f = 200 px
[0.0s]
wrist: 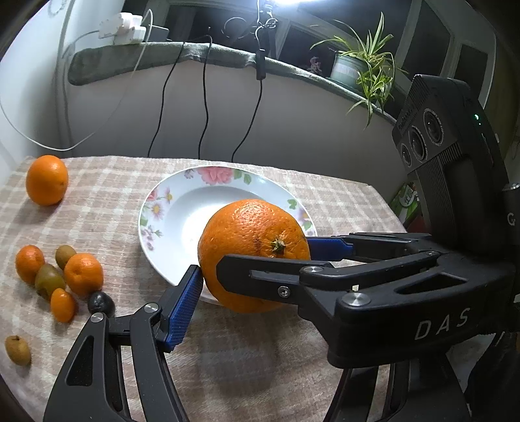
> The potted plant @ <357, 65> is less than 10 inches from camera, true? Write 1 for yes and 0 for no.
0
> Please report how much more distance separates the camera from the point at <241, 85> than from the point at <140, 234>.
8.0 inches
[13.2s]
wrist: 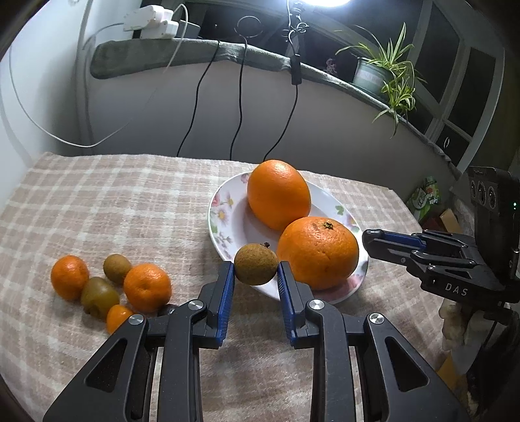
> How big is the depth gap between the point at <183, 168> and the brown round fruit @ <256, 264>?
6.2 inches
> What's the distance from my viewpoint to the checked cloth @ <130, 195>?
8.2 inches
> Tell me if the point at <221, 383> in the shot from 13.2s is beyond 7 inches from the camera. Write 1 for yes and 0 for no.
0
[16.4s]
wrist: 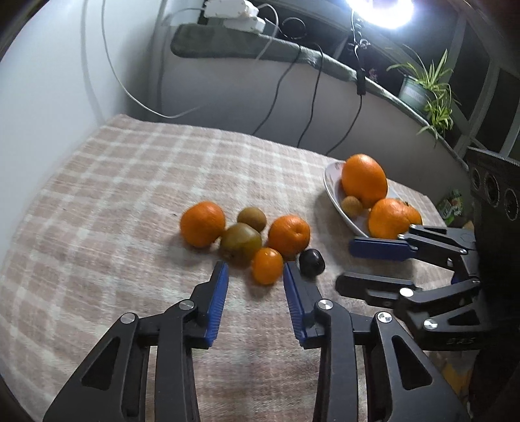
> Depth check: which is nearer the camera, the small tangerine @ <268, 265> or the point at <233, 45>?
the small tangerine @ <268, 265>
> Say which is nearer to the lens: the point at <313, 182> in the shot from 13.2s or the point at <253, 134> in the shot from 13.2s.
the point at <313, 182> in the shot from 13.2s
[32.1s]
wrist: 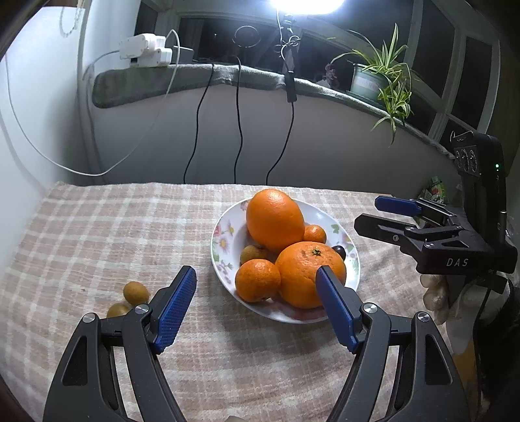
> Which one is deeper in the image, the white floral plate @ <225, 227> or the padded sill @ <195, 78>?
the padded sill
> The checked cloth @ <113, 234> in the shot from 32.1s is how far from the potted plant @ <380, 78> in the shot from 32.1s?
27.0 inches
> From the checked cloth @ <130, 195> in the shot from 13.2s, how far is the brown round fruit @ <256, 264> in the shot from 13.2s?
7.3 inches
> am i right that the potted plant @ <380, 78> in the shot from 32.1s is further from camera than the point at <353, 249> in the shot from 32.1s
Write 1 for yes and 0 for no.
1
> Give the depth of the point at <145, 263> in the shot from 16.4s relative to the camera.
5.3 inches
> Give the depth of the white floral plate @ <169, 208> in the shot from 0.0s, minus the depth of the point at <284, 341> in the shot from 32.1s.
1.0 inches
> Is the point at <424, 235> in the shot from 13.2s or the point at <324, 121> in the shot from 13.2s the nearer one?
the point at <424, 235> in the shot from 13.2s
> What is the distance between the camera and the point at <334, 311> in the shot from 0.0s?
1.7 inches
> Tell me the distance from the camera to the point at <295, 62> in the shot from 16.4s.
13.0 inches
